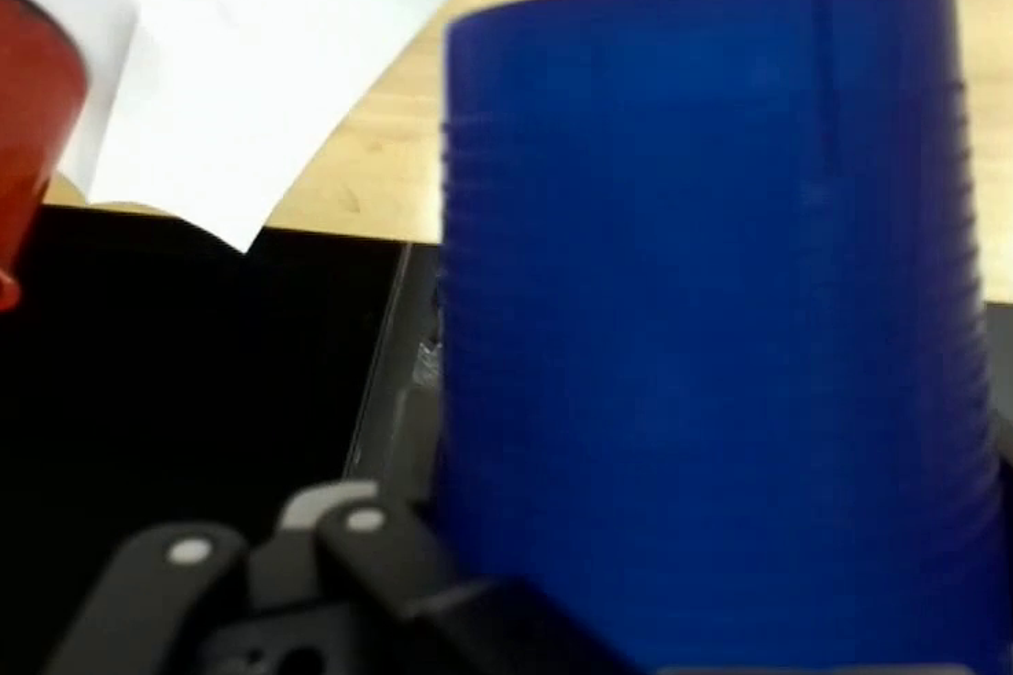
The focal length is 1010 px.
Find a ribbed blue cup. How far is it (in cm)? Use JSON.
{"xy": [719, 466], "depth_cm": 10.7}
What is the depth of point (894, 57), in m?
0.107
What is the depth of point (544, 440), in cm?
11.3
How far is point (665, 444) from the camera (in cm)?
10.8
